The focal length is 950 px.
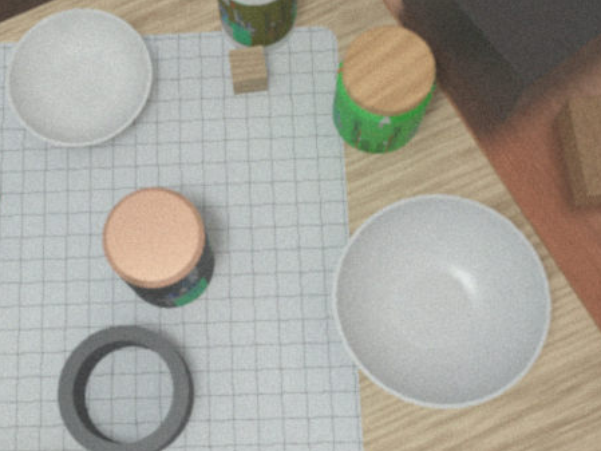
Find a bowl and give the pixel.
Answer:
(441,301)

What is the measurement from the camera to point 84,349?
2.332 feet

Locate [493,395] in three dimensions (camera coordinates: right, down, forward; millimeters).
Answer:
(139, 123, 704)

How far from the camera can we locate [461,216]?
29.68 inches

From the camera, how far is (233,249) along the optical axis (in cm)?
78.0

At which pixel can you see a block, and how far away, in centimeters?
(248,70), 78.4 centimeters

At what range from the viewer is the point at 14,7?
1803 mm

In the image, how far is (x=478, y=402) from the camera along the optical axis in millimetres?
703

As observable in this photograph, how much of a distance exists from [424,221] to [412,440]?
171 millimetres

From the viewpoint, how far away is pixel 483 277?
77.1cm

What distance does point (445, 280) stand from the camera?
0.78 meters

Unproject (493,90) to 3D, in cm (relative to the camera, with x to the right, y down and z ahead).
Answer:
(15.5, -11.0, 77.9)

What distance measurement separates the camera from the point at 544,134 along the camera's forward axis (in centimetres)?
80.1
